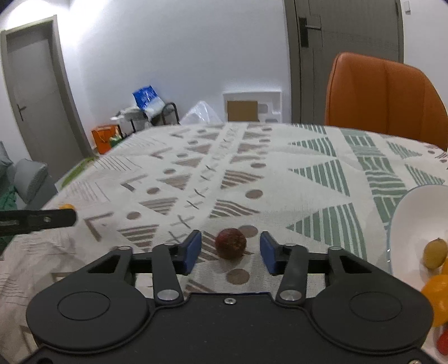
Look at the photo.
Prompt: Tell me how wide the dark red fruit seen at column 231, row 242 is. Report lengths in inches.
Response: About 1.0in, judging by the image.

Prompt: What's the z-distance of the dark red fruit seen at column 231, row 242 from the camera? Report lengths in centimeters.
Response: About 16.1cm from the camera.

